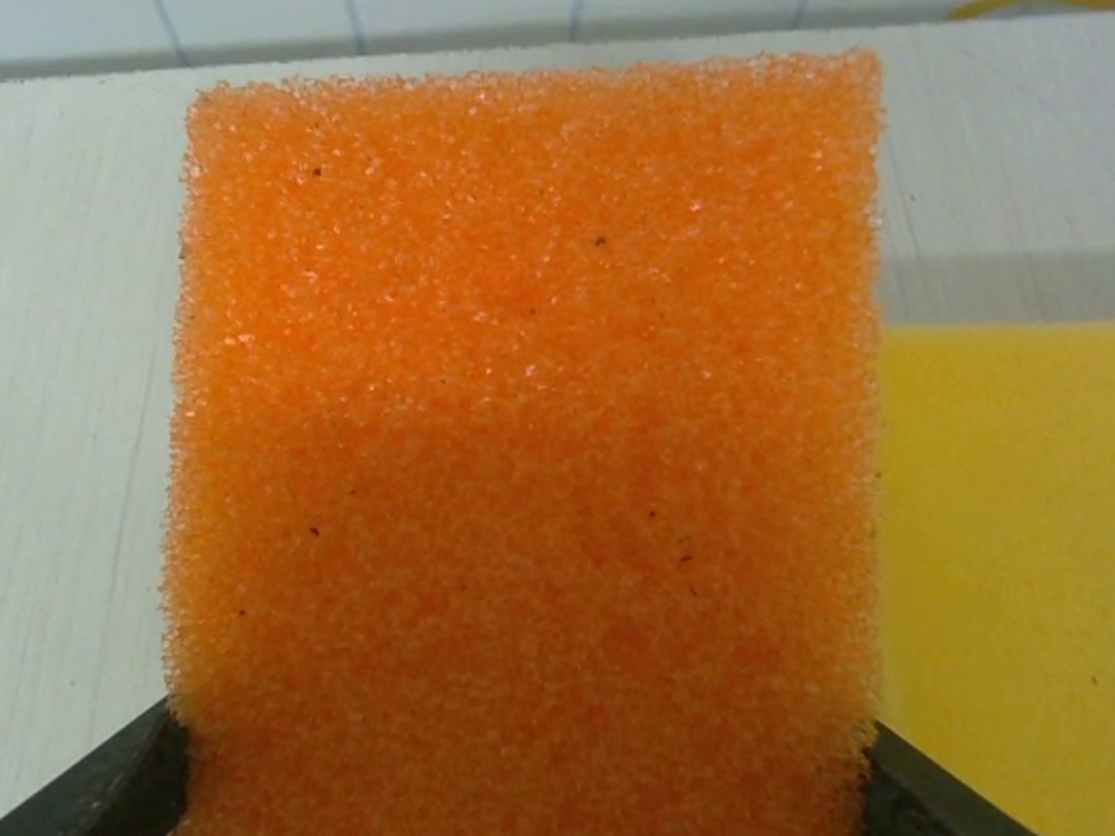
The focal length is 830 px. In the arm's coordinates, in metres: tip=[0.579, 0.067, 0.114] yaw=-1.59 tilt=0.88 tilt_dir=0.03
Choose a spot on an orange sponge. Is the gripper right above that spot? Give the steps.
Orange sponge: at (519, 476)
Where the gripper would land: (501, 714)
Gap right in the image ≈ 0.004 m
Gap up in the image ≈ 0.018 m
Image right, in the arm's axes = (cos(yaw), sin(yaw)) = (cos(-1.59), sin(-1.59)) = (-0.019, -1.000)
Image up, in the arm's axes = (-sin(yaw), cos(yaw)) = (1.000, -0.019)
Move = gap right × image right + gap up × image up = 0.004 × (-0.019, -1.000) + 0.018 × (1.000, -0.019) = (0.018, -0.004) m
New position = tip + move = (0.579, 0.067) + (0.018, -0.004) = (0.597, 0.063) m
Distance to move = √(0.018² + (-0.004)²) = 0.018 m
Lined up (within 0.02 m)? 0.018 < 0.02, so yes
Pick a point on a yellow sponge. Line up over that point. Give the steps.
Yellow sponge: at (1018, 580)
Where the gripper would land: (501, 714)
Gap right in the image ≈ 0.070 m
Gap up in the image ≈ 0.018 m
Image right, in the arm's axes = (cos(yaw), sin(yaw)) = (cos(-1.59), sin(-1.59)) = (-0.019, -1.000)
Image up, in the arm's axes = (-sin(yaw), cos(yaw)) = (1.000, -0.019)
Move = gap right × image right + gap up × image up = 0.070 × (-0.019, -1.000) + 0.018 × (1.000, -0.019) = (0.017, -0.070) m
New position = tip + move = (0.579, 0.067) + (0.017, -0.070) = (0.596, -0.003) m
Distance to move = √(0.017² + (-0.070)²) = 0.072 m
Lined up to begin with (within 0.02 m)? 0.072 ≥ 0.02, so no
